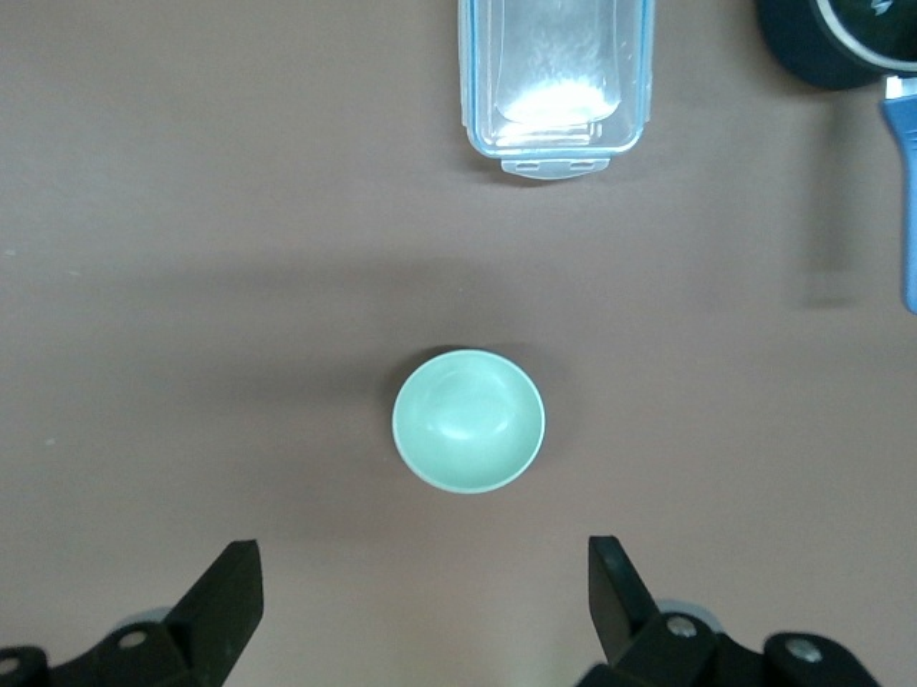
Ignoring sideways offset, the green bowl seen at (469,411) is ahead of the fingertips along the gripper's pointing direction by fourteen inches.
